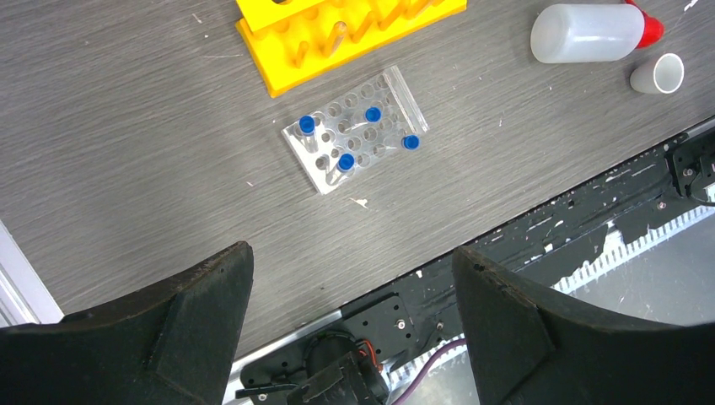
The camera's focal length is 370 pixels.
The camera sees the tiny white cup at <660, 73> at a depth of 43.2 centimeters.
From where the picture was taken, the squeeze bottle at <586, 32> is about 37.5 centimeters away.
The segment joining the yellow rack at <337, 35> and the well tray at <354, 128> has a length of 10.0 centimeters.
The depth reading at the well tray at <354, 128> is 37.7 centimeters.
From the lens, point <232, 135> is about 36.9 centimeters away.
